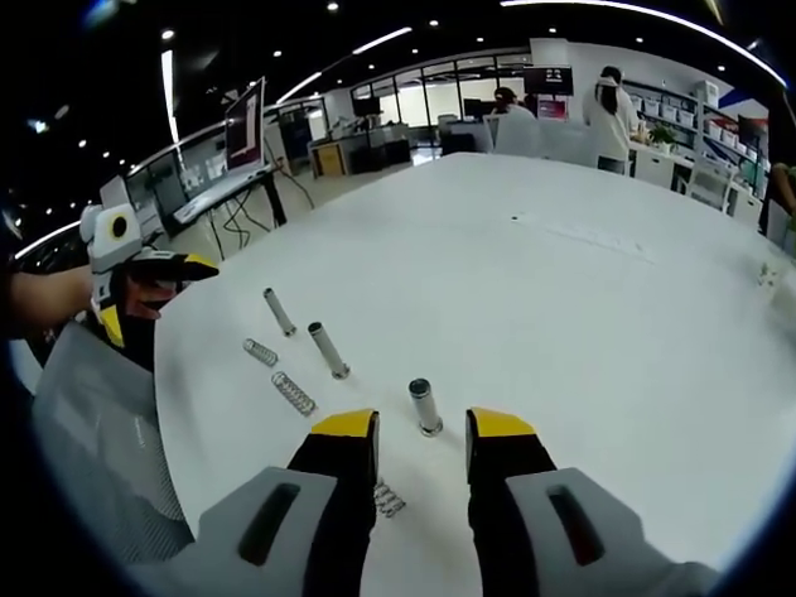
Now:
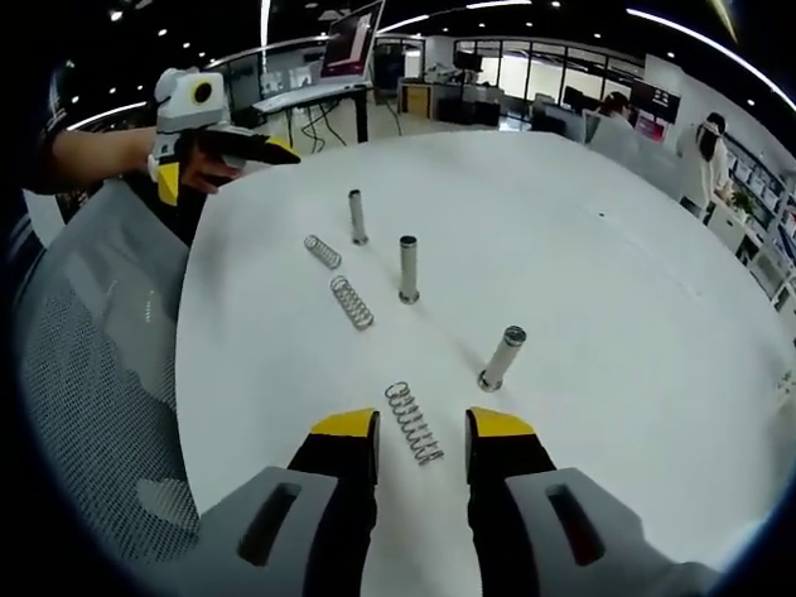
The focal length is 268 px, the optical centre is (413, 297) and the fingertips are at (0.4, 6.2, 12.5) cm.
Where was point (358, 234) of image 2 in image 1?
[286, 326]
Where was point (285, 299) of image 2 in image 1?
[241, 405]
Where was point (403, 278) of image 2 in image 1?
[326, 359]
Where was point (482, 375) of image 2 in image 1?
[421, 424]
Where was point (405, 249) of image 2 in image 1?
[315, 335]
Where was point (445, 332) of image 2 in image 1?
[379, 395]
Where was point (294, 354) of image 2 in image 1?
[260, 450]
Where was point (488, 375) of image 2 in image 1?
[426, 422]
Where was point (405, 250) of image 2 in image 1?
[316, 336]
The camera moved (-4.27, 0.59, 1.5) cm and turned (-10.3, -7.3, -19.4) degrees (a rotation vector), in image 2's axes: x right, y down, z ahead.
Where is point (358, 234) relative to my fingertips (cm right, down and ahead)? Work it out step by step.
Same point in image 1: (286, 326)
Lens distortion: too large to triangulate
Estimated depth ≈ 26.4 cm
Right of the camera ≈ -5.5 cm
Down from the camera ≈ -6.5 cm
From the fingertips = (right, down, depth) - fingertips = (-5.5, -6.5, 26.4) - (0.4, 6.2, 12.5) = (-5.9, -12.7, 13.9) cm
Between the fingers? no
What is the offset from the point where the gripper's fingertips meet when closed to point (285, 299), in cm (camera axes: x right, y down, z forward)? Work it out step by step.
Same point in image 1: (241, 405)
Lens distortion: too large to triangulate
Estimated depth ≈ 21.8 cm
Right of the camera ≈ -11.3 cm
Down from the camera ≈ 0.2 cm
From the fingertips = (right, down, depth) - fingertips = (-11.3, 0.2, 21.8) - (0.4, 6.2, 12.5) = (-11.7, -6.0, 9.3) cm
Between the fingers? no
